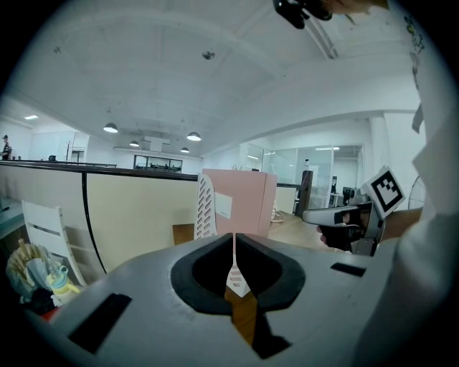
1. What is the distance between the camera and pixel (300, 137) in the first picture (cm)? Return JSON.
{"value_cm": 334}
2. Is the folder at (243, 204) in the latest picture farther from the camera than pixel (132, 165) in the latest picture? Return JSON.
{"value": false}
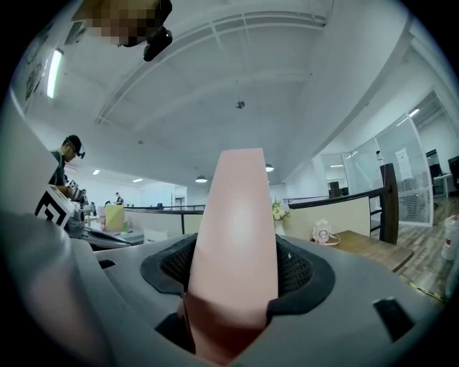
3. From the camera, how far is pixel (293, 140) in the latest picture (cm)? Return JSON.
{"value_cm": 381}
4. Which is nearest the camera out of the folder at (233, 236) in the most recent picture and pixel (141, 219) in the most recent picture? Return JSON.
{"value": "folder at (233, 236) in the most recent picture"}
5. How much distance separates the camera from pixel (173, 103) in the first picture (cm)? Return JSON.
{"value_cm": 306}
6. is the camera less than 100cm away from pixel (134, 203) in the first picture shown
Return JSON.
{"value": true}
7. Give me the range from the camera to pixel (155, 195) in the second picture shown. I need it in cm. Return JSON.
{"value_cm": 556}
